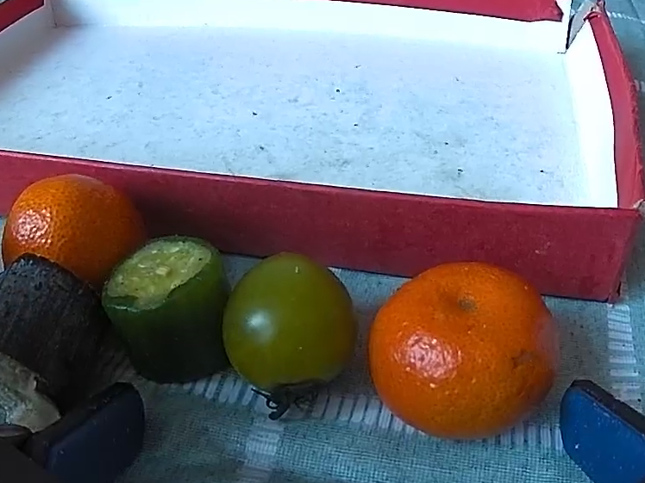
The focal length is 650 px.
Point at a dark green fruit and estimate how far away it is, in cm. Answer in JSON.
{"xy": [166, 297], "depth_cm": 14.6}
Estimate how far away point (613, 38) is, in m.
0.262
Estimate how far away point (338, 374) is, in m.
0.152
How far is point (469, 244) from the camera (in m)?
0.177
